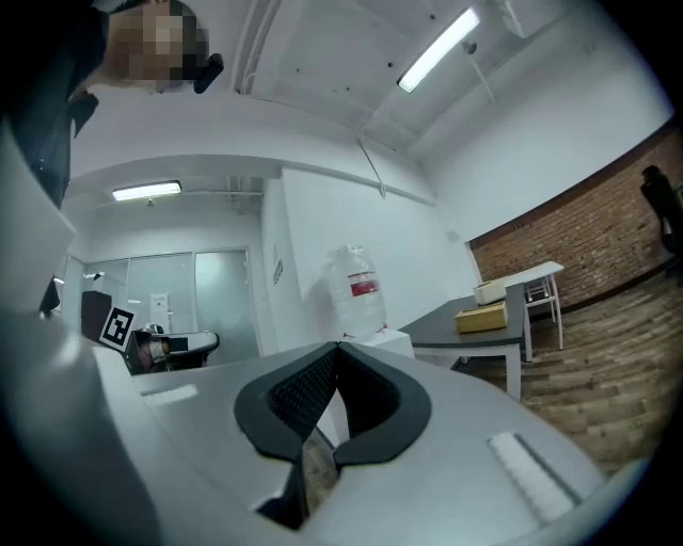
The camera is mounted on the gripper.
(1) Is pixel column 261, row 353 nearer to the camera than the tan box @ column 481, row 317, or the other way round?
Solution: the tan box @ column 481, row 317
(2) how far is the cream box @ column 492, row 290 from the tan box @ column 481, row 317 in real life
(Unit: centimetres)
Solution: 46.7 cm
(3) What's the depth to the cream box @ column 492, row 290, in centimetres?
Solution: 79.9 cm
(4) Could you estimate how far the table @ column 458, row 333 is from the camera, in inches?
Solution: 24.2 in
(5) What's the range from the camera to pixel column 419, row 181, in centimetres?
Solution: 210.3 cm
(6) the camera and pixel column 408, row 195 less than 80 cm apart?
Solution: no
